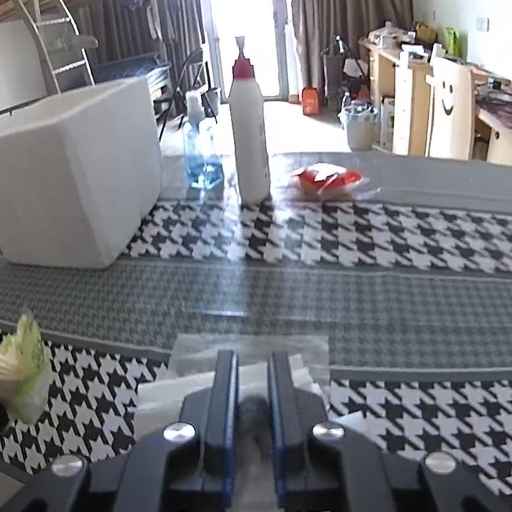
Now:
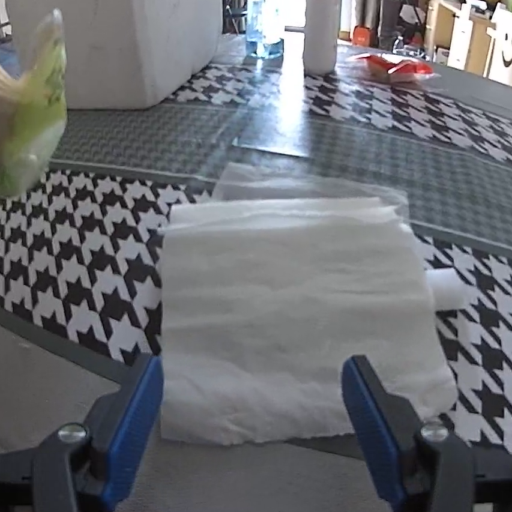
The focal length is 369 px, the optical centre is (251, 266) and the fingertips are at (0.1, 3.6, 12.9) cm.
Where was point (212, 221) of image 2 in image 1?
[169, 401]
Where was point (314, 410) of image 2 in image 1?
out of view
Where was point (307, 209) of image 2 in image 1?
[241, 380]
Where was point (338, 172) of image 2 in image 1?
[270, 328]
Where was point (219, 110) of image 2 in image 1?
[167, 266]
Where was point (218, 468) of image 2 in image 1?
out of view
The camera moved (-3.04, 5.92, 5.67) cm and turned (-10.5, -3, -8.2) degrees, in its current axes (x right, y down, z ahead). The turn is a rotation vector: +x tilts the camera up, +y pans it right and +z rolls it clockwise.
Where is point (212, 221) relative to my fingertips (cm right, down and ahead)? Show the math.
Match in image 1: (169, 401)
Lens distortion: too large to triangulate
Depth by eye ≈ 17.1 cm
Right of the camera = (x - centre x) * depth / focal length = (212 - 251) * 17.1 / 369 = -1.8 cm
Down from the camera = (y - centre y) * depth / focal length = (221 - 266) * 17.1 / 369 = -2.1 cm
Offset = (right, down, depth) - fingertips = (-1.8, -2.1, 17.1) - (0.1, 3.6, 12.9) = (-1.9, -5.7, 4.2) cm
Is that point where the fingertips would close? no
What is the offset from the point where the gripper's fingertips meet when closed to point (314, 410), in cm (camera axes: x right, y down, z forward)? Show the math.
Match in image 1: out of view, so can't triangulate
Depth by eye ≈ 12.5 cm
Right of the camera ≈ 2.3 cm
Down from the camera ≈ 5.2 cm
Offset = (right, down, depth) - fingertips = (2.3, 5.2, 12.5) - (0.1, 3.6, 12.9) = (2.2, 1.6, -0.4) cm
Is that point where the fingertips would close? maybe
